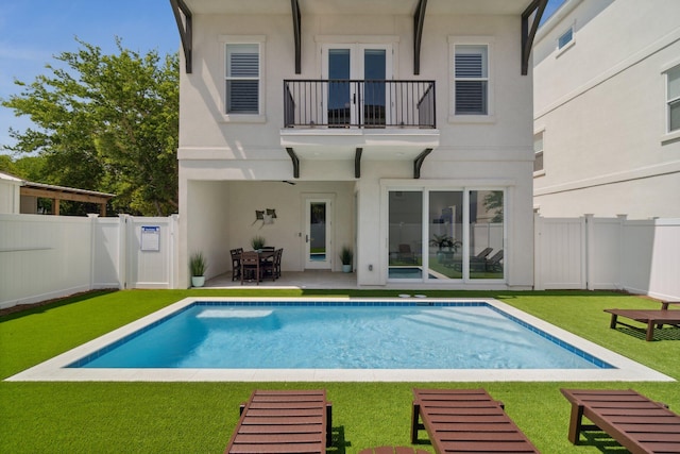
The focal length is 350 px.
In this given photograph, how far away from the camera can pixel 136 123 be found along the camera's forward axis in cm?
1861

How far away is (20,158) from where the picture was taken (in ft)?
97.1

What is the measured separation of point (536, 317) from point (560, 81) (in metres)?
11.9

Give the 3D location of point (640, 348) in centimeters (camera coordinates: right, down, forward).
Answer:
(464, 187, 539)

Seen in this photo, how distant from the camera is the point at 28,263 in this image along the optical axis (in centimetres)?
805

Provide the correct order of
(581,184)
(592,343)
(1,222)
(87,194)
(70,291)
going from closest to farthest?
(592,343)
(1,222)
(70,291)
(581,184)
(87,194)

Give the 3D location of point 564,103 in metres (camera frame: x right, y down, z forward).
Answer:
(9.09, -4.99, 14.11)

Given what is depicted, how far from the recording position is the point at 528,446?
240cm

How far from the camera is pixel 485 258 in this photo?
10.2 metres

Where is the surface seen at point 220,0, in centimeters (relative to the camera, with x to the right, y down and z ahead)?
(-326, -617, 951)

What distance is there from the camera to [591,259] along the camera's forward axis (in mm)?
10070

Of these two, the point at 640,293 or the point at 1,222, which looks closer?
the point at 1,222

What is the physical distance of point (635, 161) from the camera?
10812mm

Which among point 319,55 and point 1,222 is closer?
point 1,222

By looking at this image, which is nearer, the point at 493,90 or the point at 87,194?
the point at 493,90

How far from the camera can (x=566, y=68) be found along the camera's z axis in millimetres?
14062

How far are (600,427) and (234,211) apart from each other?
13.2 metres

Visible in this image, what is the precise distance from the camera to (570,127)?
542 inches

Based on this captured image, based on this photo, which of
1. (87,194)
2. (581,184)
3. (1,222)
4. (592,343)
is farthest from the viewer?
(87,194)

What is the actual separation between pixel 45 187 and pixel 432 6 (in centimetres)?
1599

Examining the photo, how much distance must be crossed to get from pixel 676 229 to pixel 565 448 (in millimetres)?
8517

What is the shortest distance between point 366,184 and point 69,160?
65.6 feet

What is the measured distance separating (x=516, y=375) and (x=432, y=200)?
6.41 metres
